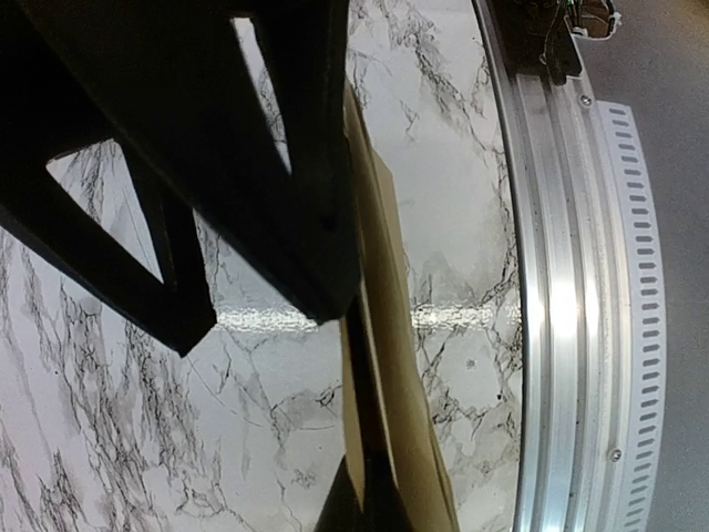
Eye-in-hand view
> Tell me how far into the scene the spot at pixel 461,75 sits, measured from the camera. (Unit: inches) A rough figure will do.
Approx. 10 inches
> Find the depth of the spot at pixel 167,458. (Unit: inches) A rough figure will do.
Approx. 9 inches
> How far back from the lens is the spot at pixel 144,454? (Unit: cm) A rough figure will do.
Approx. 23 centimetres
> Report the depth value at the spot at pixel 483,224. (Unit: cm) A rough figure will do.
Approx. 24 centimetres
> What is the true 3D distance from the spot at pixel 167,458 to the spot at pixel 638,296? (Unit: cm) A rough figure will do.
Approx. 37 centimetres
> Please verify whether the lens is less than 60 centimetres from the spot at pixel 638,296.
Yes
